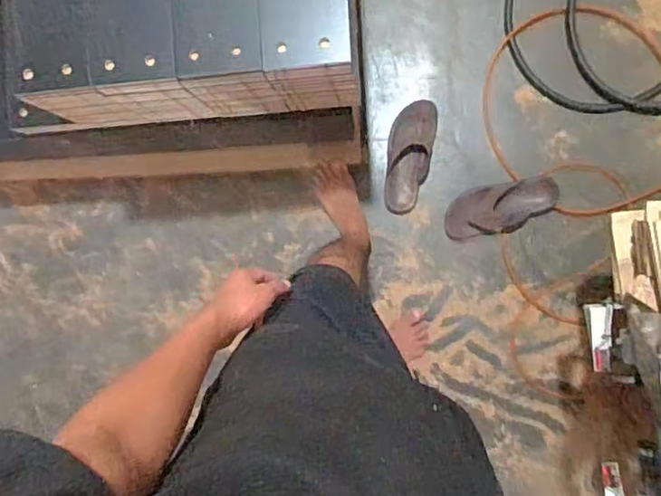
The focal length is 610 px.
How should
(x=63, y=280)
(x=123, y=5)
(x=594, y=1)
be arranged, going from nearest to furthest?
(x=123, y=5)
(x=594, y=1)
(x=63, y=280)

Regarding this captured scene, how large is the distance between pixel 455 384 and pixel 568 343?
10.71 inches

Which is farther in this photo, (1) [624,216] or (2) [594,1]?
(2) [594,1]

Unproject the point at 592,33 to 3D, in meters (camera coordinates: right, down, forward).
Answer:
(0.585, -0.478, 1.362)

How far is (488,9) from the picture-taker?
139.5cm

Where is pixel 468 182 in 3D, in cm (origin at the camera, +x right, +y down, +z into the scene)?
(31.6, -15.0, 139.7)

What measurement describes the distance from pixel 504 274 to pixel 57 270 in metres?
1.102

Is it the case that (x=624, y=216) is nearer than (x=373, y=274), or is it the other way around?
(x=624, y=216)

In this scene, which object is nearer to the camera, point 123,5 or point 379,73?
point 123,5

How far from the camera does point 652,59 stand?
135.2cm

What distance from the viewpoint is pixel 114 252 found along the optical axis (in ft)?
4.994

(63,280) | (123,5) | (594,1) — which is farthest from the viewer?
(63,280)

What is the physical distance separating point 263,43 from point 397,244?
657 millimetres

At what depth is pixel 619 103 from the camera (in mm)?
1367

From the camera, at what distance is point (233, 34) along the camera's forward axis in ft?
2.950

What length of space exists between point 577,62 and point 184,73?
914 millimetres

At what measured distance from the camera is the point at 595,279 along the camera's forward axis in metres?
1.369

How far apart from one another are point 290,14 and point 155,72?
219 millimetres

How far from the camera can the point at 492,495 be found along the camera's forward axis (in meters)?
0.611

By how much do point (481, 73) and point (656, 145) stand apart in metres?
0.419

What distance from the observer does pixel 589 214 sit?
4.478 ft

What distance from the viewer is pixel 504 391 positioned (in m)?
1.420

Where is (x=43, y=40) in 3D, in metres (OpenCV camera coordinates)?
(-0.433, -0.314, 0.921)
